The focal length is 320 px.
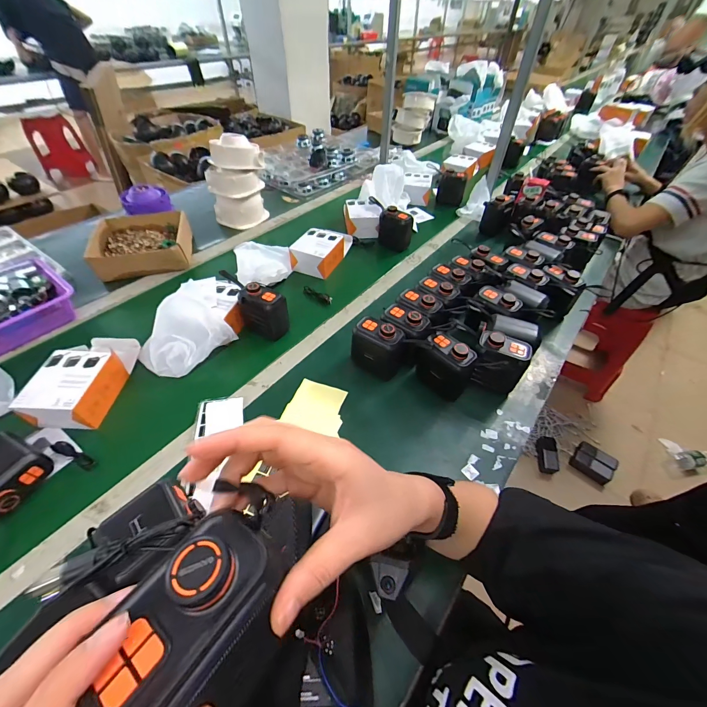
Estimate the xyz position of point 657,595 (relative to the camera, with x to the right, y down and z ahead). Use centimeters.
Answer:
(18.0, 14.4, 18.7)

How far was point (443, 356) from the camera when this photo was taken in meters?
0.507

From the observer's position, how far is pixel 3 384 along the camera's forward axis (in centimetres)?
54.7

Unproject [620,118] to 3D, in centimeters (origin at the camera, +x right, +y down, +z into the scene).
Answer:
(110.4, -97.1, 130.7)

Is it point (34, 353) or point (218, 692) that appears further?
point (34, 353)

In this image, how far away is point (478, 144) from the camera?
126.7 centimetres

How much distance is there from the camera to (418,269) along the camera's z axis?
0.808m

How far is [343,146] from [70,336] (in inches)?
44.40

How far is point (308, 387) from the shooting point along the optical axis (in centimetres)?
56.2

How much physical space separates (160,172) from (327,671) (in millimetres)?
1789

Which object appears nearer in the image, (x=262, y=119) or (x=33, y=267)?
(x=33, y=267)

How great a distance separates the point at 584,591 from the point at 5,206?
8.530 ft

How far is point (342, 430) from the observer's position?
533 millimetres

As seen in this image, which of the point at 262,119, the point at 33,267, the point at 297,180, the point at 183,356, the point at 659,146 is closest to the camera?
the point at 183,356

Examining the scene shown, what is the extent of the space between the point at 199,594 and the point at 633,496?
149.7 centimetres

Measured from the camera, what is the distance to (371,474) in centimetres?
18.9

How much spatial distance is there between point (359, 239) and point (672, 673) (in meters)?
0.894

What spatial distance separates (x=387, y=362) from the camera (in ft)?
1.905

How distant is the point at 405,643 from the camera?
1.140 feet

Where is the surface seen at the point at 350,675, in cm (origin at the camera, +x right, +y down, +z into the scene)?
(-0.3, 30.0, 29.4)

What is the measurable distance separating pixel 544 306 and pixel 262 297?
0.529 meters

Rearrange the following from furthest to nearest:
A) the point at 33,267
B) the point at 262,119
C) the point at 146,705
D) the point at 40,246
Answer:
the point at 262,119 > the point at 40,246 > the point at 33,267 > the point at 146,705

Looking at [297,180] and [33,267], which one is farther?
[297,180]
